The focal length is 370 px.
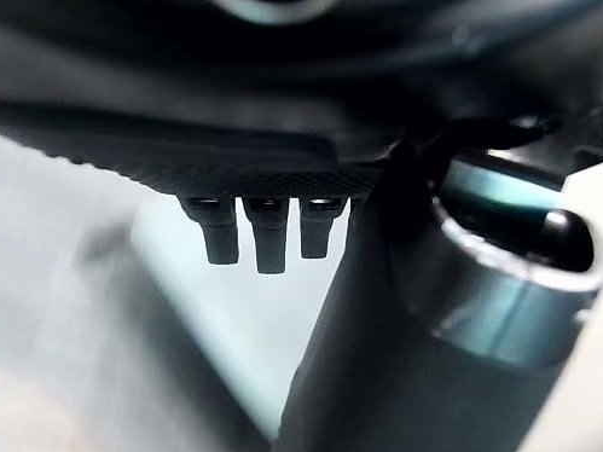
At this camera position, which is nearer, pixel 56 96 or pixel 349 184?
pixel 56 96

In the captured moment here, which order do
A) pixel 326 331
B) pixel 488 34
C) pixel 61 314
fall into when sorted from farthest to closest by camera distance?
pixel 61 314 → pixel 326 331 → pixel 488 34

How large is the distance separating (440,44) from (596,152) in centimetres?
3.5

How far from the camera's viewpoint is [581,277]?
0.051 meters

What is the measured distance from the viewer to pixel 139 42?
4.9 cm

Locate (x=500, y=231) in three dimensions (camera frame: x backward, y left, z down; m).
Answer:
(-0.060, -0.033, 0.001)

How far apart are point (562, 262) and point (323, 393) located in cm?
4.9

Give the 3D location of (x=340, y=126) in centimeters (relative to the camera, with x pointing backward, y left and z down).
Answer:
(-6.1, -0.6, -1.6)

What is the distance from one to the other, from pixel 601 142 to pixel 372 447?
67 mm

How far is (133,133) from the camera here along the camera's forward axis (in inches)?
2.45

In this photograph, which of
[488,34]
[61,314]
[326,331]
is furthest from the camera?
[61,314]

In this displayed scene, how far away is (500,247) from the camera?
0.060 m

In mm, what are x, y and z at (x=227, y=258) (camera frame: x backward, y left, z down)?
(-164, 33, 14)

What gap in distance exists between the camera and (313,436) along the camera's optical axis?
0.075 metres

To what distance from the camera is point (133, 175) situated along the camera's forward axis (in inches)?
3.13

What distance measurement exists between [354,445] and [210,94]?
66 mm

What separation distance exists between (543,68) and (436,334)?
0.042m

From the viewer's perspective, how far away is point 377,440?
6.6cm

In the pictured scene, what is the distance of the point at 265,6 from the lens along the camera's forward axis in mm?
47

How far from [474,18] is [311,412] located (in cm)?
7.4

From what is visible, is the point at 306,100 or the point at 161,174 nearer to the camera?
the point at 306,100

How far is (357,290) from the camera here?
67 millimetres

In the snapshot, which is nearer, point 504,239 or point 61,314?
point 504,239
